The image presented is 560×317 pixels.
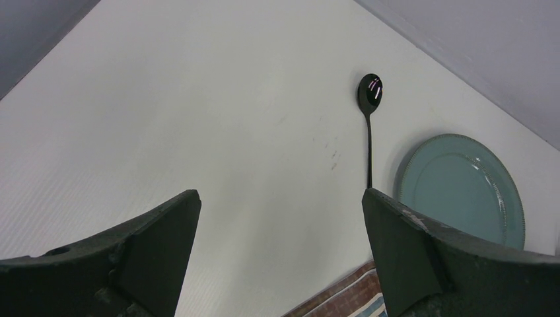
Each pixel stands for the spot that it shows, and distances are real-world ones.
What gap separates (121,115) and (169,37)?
0.11 m

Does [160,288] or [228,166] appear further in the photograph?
[228,166]

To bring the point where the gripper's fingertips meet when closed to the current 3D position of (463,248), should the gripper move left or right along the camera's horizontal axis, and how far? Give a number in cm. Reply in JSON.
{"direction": "right", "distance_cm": 4.7}

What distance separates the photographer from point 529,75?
0.43 meters

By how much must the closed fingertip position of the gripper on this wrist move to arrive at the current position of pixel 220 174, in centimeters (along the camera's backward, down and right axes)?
(-17.2, -0.2, -7.0)

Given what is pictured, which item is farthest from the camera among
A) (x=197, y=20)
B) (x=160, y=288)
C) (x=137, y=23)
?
(x=197, y=20)

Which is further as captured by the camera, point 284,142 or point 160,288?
point 284,142

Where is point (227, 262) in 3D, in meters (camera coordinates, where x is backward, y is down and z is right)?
(-0.304, 0.110, -0.061)

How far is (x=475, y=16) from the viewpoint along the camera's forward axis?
0.39 m

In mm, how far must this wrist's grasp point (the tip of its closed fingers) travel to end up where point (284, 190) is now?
191

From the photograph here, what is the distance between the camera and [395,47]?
17.36 inches

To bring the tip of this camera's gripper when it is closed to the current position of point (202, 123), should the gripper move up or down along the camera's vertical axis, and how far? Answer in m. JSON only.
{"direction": "up", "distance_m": 0.060}

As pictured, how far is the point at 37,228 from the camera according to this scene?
0.856 ft

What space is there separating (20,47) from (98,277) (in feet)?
1.16

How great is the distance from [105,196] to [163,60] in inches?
6.42

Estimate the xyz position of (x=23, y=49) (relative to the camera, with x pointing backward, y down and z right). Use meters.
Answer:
(-0.295, -0.115, -0.272)

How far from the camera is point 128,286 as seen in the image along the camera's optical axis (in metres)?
0.08

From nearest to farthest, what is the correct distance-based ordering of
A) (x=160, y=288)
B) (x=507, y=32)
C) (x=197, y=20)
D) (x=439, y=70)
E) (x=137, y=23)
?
(x=160, y=288), (x=137, y=23), (x=197, y=20), (x=507, y=32), (x=439, y=70)

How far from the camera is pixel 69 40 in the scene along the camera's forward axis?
0.30m

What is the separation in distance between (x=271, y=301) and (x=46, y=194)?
0.25 metres

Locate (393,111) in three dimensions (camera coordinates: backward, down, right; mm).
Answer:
(-414, -70, 159)

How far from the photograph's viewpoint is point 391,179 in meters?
0.39

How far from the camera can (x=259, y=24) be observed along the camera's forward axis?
37.7cm

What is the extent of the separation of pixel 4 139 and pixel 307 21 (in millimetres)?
370

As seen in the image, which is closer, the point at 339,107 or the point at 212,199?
the point at 212,199

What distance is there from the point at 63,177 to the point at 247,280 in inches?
8.32

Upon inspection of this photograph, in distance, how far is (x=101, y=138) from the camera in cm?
29.3
